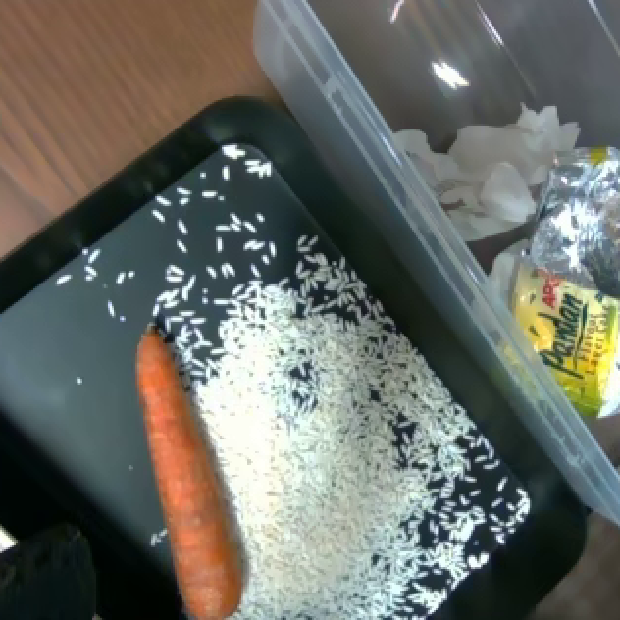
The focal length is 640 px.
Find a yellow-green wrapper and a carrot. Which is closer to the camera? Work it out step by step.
Yellow-green wrapper: pixel (575, 330), depth ≈ 31.0 cm
Carrot: pixel (187, 475), depth ≈ 27.2 cm
Comparison: 27.2 < 31.0
Closer: carrot
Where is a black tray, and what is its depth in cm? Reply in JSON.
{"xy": [8, 350], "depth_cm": 26.9}
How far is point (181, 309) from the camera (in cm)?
28.8
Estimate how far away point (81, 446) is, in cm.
28.0
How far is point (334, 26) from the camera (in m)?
0.302
